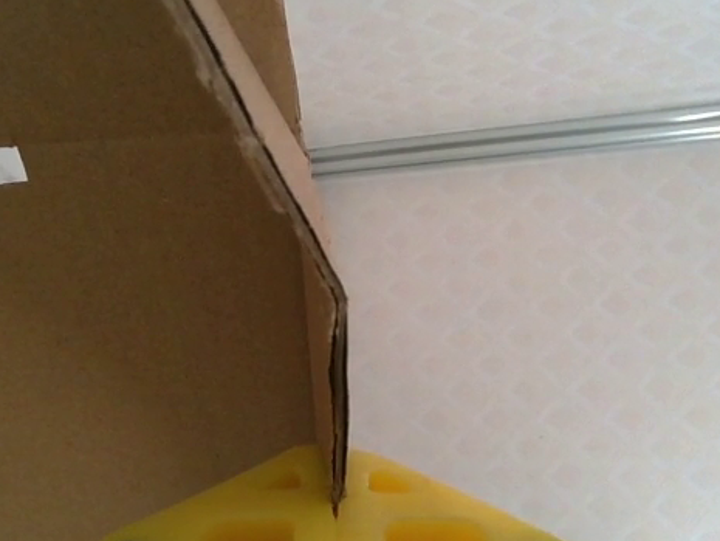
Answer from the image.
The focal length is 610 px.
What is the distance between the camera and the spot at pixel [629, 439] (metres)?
0.688 metres.
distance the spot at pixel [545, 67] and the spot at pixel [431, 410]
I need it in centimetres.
40.6 centimetres.
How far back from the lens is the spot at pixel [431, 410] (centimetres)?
73.9 centimetres.
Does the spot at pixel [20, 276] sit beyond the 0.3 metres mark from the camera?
No.
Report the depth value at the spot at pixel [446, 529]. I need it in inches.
2.7 inches.
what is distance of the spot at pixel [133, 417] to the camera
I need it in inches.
5.1 inches.
